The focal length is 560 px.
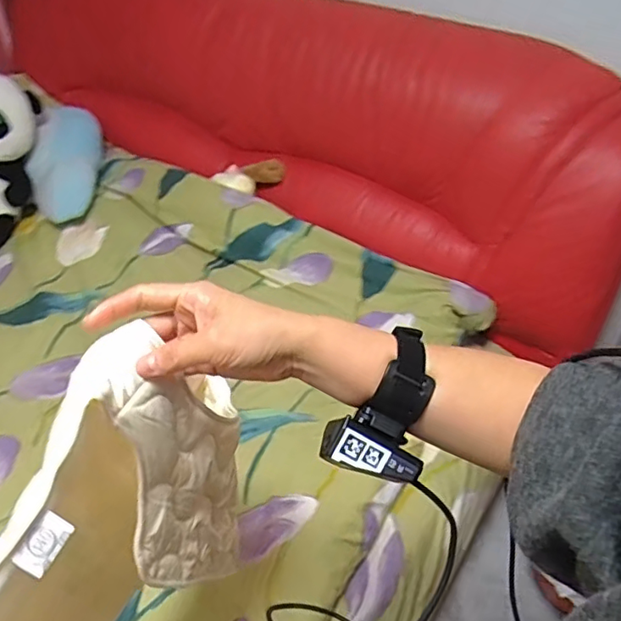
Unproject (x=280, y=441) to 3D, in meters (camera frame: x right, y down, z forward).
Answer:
(-0.056, 0.242, 1.045)

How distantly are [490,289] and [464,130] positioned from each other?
13.53 inches

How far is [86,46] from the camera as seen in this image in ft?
5.649

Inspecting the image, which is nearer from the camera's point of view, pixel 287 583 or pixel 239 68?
pixel 287 583

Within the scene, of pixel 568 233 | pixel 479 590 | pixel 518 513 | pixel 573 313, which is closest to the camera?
pixel 518 513

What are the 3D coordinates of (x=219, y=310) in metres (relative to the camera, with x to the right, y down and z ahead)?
(-0.060, 0.000, 0.370)

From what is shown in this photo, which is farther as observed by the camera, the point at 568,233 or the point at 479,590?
the point at 479,590

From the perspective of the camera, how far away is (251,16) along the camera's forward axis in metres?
1.424

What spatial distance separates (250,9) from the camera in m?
1.421

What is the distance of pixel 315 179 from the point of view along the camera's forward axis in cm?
139.2

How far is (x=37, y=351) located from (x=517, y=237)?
1.052 meters

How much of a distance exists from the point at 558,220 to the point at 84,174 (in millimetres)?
1158

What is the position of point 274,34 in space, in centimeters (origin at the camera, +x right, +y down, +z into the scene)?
(-9.1, -69.2, 138.0)

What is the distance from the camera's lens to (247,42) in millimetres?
1456

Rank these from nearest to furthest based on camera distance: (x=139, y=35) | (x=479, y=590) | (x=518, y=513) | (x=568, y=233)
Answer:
1. (x=518, y=513)
2. (x=568, y=233)
3. (x=479, y=590)
4. (x=139, y=35)

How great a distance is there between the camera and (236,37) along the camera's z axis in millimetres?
1483

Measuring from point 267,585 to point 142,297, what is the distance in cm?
61.6

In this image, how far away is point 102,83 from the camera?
178.2cm

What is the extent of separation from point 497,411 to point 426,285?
85.5 cm

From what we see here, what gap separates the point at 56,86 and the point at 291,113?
898mm

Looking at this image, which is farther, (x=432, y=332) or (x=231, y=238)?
(x=231, y=238)

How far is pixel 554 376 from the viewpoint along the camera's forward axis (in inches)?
14.66

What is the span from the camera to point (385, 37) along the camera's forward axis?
1.123 meters
